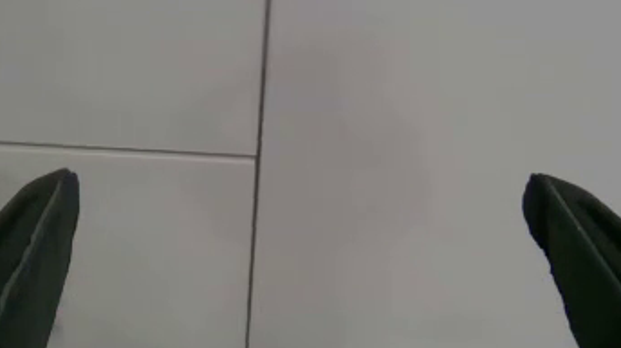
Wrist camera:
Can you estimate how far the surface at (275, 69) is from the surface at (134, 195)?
102 mm
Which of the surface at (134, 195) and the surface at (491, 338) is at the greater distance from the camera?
the surface at (491, 338)
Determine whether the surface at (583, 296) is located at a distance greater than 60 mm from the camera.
yep
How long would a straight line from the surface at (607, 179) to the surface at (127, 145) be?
241 mm
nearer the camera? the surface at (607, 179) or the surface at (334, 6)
the surface at (334, 6)
